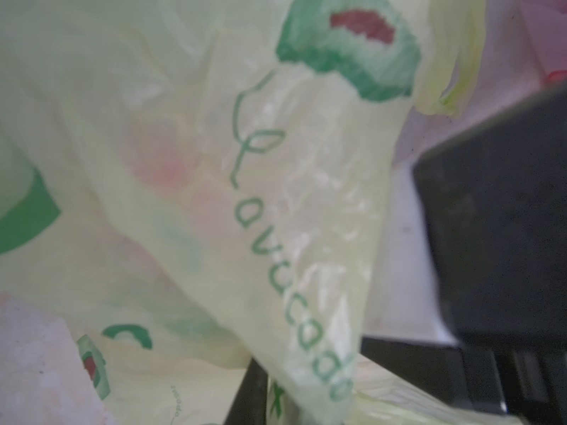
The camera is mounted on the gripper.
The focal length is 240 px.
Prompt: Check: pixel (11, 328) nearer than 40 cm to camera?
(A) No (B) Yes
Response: B

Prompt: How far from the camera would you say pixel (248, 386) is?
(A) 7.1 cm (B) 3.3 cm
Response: A

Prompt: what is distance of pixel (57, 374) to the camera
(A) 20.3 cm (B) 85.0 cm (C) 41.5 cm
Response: A

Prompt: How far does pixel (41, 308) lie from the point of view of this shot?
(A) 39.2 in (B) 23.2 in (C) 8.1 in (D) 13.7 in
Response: C

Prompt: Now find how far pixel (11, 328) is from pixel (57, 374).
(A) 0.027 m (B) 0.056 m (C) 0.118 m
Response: B

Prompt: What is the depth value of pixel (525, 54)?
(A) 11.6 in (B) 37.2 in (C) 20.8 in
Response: A

